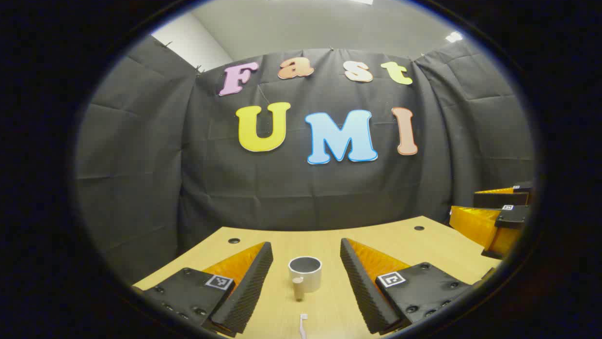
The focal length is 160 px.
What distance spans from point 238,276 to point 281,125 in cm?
86.7

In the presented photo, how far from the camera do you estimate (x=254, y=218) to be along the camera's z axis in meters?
0.860

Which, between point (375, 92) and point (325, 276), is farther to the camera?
point (375, 92)

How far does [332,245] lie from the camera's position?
0.557 m

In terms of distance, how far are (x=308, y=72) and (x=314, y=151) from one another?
0.635 meters

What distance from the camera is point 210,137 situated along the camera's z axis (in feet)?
2.915

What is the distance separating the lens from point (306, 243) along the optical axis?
590 mm

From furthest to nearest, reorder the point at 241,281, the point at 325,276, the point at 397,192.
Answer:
1. the point at 397,192
2. the point at 325,276
3. the point at 241,281

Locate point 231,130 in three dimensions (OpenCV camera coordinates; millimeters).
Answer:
(-434, -281, 880)

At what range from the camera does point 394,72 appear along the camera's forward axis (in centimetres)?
74.4

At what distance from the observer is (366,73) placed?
32.16 inches

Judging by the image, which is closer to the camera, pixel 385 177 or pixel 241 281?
pixel 241 281

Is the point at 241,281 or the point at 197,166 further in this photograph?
the point at 197,166

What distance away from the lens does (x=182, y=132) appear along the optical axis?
35.81 inches

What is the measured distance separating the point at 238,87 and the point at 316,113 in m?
0.605

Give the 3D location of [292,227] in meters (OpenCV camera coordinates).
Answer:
(-0.052, 0.381, 0.843)

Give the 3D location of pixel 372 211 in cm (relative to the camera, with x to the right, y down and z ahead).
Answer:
(42.1, 28.1, 81.4)

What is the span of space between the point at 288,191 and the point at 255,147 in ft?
1.132

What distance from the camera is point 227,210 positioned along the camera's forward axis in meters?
0.873

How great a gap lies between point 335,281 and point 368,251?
370 mm

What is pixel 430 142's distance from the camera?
0.648 metres

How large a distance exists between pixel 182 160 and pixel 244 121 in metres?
0.590

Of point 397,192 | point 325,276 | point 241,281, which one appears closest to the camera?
point 241,281
